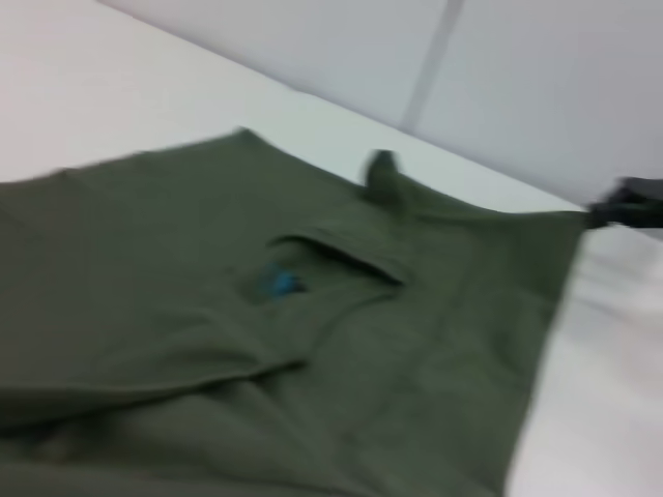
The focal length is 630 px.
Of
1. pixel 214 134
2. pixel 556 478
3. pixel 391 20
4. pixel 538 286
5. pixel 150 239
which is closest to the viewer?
pixel 556 478

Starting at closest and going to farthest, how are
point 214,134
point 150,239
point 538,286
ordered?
point 150,239 < point 538,286 < point 214,134

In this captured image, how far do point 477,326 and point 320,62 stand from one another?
579mm

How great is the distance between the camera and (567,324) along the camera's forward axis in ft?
1.744

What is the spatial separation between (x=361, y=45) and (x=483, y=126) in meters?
0.211

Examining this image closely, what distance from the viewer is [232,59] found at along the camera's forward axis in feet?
3.298

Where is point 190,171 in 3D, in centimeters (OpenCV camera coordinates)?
(-12.1, -7.3, 57.0)

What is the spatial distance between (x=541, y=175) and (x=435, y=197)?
0.823 ft

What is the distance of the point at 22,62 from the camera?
27.93 inches

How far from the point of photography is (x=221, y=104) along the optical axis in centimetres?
78.6

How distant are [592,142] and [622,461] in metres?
0.509

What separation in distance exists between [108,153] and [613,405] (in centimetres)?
45.5

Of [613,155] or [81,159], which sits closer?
[81,159]

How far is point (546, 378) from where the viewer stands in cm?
45.8

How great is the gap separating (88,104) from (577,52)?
0.577 m

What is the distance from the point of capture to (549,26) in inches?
31.14

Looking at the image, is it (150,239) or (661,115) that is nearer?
(150,239)

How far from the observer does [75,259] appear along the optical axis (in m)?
0.410

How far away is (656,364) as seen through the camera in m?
0.516

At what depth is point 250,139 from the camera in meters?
0.684

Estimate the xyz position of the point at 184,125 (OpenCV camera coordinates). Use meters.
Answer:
(-0.150, -0.136, 0.680)

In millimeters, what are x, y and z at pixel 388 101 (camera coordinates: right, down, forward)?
(93, -217, 913)
